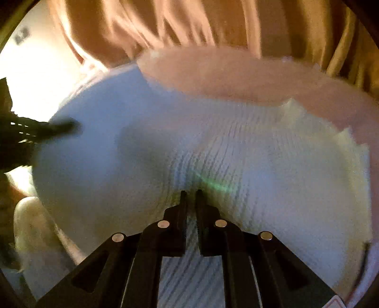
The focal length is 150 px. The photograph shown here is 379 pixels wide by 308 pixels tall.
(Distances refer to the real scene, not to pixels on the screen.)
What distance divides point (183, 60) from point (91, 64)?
1.647 ft

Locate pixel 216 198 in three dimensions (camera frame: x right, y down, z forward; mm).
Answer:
(28, 41, 141)

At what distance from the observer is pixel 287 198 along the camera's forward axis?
127 mm

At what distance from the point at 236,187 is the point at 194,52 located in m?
0.394

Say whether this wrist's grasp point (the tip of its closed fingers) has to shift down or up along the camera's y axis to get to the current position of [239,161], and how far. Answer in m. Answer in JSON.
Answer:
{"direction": "up", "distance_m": 0.032}

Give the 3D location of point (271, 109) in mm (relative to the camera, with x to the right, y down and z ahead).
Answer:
(126, -73, 189)

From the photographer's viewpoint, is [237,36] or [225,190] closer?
[225,190]

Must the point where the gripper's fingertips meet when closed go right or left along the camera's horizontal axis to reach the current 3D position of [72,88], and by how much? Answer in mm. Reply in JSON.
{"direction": "left", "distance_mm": 664}

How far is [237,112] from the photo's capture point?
20.0 cm

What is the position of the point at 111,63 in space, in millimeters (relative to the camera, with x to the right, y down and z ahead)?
(-315, -384, 444)

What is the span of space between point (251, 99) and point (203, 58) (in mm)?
201

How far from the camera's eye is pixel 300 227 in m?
0.108

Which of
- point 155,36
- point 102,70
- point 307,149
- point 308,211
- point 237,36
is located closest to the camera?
point 308,211

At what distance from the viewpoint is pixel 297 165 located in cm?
14.1

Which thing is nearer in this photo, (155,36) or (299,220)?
(299,220)

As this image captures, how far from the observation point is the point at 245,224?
12.2 centimetres

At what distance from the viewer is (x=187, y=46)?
0.386m

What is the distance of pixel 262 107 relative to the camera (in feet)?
0.637

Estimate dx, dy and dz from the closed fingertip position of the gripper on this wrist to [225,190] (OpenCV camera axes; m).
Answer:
(0.037, -0.003, 0.016)

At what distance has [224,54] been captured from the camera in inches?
12.10

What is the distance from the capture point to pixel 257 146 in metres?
0.163

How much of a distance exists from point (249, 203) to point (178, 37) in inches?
19.70

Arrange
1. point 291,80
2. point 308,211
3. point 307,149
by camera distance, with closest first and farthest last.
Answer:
point 308,211 < point 307,149 < point 291,80

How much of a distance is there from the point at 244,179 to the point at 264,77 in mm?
212

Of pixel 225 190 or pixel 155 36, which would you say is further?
pixel 155 36

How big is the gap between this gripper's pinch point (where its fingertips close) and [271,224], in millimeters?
87

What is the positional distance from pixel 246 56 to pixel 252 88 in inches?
6.16
